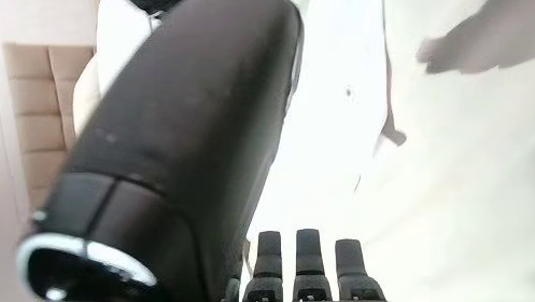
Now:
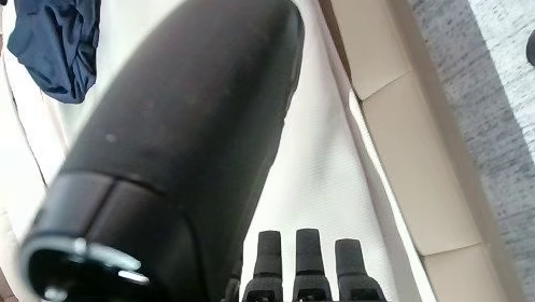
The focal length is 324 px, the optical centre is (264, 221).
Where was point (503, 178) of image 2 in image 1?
out of view
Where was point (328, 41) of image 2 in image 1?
out of view
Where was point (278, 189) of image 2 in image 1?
out of view
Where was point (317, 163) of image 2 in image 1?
out of view
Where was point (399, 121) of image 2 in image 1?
out of view
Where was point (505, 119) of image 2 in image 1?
out of view
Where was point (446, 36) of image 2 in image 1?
out of view
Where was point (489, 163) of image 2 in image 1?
out of view
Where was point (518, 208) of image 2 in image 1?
out of view
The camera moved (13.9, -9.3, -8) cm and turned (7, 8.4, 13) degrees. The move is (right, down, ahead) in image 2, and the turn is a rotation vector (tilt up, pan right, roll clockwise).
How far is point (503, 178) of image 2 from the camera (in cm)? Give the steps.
In image 1: out of view, so can't triangulate
Depth by eye ≈ 59.2 cm
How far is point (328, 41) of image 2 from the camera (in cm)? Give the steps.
In image 1: out of view, so can't triangulate
Depth by eye ≈ 42.3 cm
